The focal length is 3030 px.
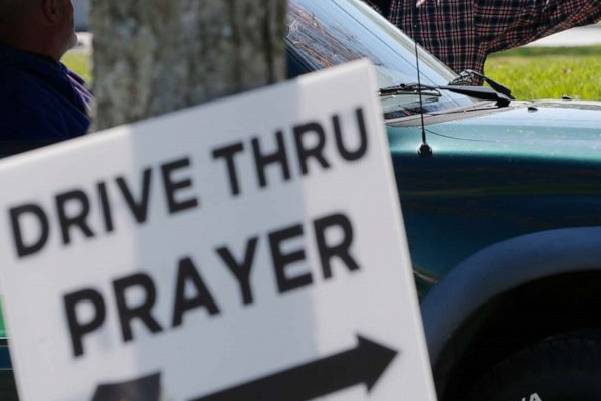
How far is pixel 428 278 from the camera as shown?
275 inches

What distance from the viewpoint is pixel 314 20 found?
804cm

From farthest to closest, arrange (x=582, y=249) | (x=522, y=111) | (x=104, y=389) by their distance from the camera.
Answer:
(x=522, y=111)
(x=582, y=249)
(x=104, y=389)

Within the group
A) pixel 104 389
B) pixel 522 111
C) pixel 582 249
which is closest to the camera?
pixel 104 389

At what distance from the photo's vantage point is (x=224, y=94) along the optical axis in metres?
4.24

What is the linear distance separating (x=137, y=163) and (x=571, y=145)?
3.24m

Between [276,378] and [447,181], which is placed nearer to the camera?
[276,378]

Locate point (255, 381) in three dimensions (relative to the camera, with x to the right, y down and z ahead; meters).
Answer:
(-0.06, 0.24, 4.08)

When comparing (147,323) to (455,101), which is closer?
(147,323)

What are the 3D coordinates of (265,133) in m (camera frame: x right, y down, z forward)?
(-0.05, -0.09, 4.08)

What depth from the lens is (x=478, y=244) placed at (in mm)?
6961

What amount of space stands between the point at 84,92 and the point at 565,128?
217cm

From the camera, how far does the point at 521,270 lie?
684cm

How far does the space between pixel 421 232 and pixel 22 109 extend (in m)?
1.60

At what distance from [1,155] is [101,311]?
346 cm

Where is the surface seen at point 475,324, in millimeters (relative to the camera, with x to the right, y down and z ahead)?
(408, 288, 7052)

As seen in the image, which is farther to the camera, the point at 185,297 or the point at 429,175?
the point at 429,175

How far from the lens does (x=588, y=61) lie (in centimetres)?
3298

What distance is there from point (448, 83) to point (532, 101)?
1.17 ft

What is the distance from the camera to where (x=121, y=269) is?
13.2ft

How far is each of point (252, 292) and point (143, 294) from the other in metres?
0.15

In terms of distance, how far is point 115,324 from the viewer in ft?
13.2

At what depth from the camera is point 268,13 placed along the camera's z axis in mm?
4268
